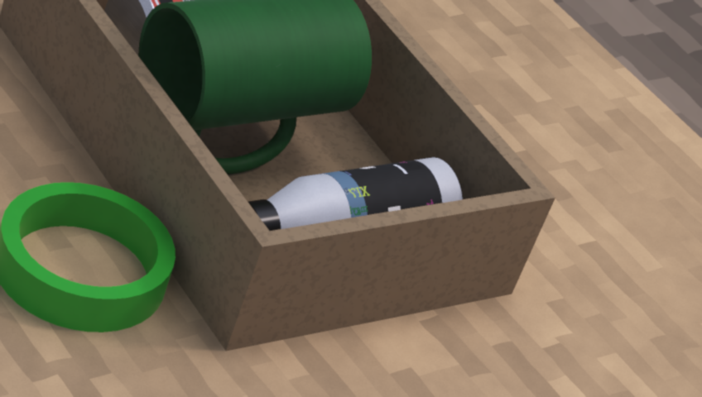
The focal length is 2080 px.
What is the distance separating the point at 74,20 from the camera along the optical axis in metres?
1.208

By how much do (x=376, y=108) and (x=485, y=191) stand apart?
114 mm

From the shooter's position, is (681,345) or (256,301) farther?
(681,345)

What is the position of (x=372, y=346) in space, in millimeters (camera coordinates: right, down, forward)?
(12, 83, 1155)

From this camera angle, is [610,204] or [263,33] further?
[610,204]

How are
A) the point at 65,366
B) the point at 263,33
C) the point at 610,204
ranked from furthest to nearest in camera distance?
the point at 610,204
the point at 263,33
the point at 65,366

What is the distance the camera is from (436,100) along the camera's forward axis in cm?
124.8

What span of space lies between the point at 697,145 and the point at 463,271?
303 mm

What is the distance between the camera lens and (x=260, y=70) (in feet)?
3.830

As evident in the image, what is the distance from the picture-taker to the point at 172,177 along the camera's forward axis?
44.85 inches

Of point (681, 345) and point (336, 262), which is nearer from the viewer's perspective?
point (336, 262)

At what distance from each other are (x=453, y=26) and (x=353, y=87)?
0.833ft

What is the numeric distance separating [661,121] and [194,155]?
435mm

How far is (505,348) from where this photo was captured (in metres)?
1.188

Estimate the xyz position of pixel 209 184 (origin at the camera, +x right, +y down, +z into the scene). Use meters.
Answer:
(-0.076, -0.007, 1.109)

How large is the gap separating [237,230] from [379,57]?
0.238 meters

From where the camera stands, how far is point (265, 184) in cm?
123.8

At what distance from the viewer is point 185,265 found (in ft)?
3.741

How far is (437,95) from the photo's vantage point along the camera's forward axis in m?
1.247

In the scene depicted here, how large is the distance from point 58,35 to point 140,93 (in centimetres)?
9.8

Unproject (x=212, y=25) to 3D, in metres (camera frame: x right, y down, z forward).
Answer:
(-0.077, -0.097, 1.156)

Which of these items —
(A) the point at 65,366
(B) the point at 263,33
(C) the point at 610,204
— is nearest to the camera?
(A) the point at 65,366

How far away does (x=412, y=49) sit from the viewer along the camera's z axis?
4.154ft
